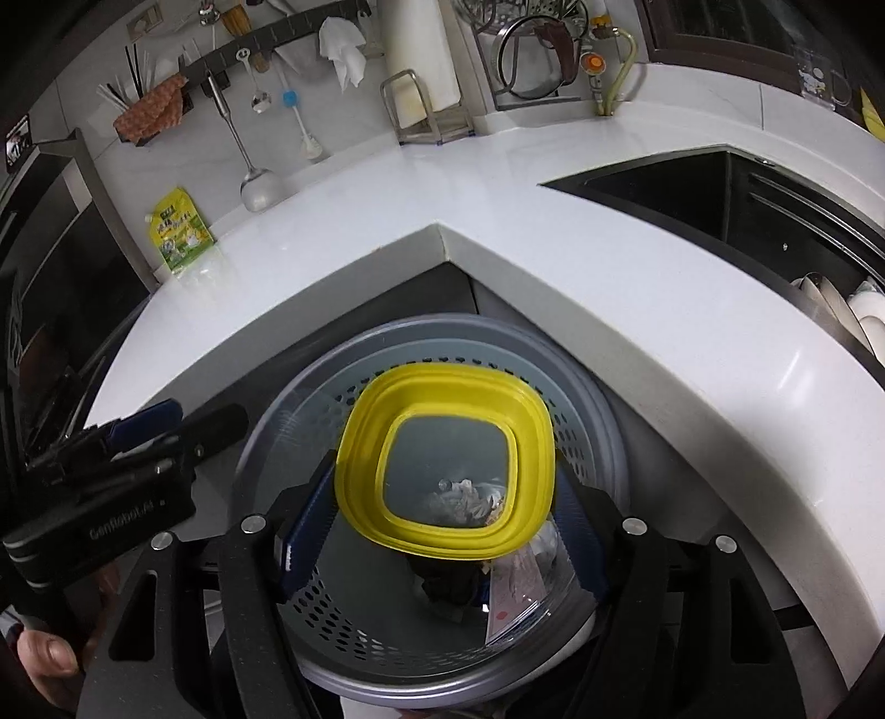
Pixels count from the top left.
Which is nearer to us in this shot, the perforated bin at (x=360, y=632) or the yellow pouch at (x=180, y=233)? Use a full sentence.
The perforated bin at (x=360, y=632) and the yellow pouch at (x=180, y=233) differ in depth, and the closer of them is the perforated bin.
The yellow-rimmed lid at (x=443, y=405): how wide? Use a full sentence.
The yellow-rimmed lid at (x=443, y=405) is roughly 2.9 inches across.
